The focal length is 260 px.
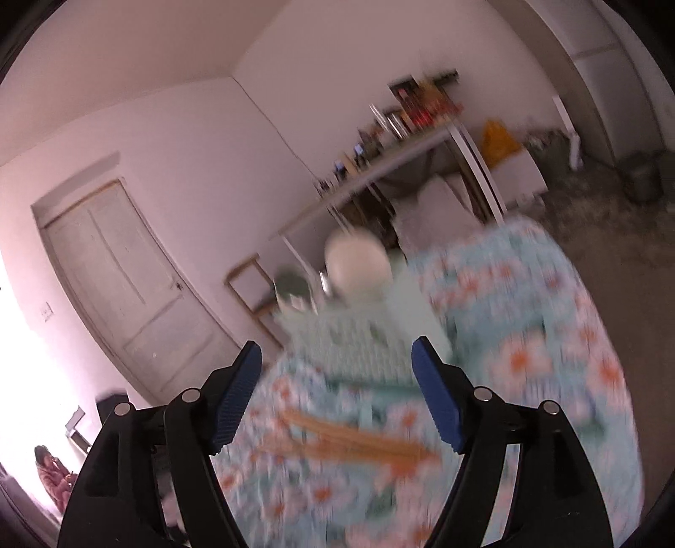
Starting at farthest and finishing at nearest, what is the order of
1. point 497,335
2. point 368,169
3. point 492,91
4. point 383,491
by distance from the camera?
point 492,91
point 368,169
point 497,335
point 383,491

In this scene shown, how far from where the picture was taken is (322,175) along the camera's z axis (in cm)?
256.8

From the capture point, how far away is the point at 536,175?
1.179 meters

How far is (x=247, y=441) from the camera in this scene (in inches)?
13.09

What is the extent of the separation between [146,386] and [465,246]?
1.955 metres

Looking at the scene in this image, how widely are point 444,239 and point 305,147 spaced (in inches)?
71.31

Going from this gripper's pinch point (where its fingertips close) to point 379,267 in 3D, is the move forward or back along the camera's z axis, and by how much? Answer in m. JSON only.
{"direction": "forward", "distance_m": 0.064}

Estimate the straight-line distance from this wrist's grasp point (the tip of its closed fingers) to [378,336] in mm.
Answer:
108

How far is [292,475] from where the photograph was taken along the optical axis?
0.234m

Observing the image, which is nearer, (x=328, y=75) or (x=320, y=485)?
(x=320, y=485)

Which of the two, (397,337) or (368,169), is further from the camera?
(368,169)

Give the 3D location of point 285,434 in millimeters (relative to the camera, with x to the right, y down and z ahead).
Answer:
(-67, 214, 305)

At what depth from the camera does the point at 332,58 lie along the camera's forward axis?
1.733m

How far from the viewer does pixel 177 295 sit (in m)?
1.682

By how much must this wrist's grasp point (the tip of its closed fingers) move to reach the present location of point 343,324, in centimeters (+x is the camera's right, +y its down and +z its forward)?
(0.7, 0.7, 11.4)

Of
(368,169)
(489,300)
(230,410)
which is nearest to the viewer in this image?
(230,410)

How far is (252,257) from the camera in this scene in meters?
1.880

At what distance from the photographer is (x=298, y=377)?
39.8cm

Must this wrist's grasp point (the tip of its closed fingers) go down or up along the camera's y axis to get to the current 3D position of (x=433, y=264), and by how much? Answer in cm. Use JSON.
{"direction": "up", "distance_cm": 6.0}

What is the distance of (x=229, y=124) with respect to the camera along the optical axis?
83.64 inches

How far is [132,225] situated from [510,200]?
8.756 ft

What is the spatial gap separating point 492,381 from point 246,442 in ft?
1.162

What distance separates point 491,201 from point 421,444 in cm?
93.9

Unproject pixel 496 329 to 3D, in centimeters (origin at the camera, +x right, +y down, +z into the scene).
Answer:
(17.4, 5.5, 23.7)

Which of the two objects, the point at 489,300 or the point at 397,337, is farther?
the point at 489,300

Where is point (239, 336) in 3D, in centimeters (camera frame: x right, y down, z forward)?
(-70.9, 43.2, 183.0)

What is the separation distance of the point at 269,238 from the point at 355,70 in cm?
169.9
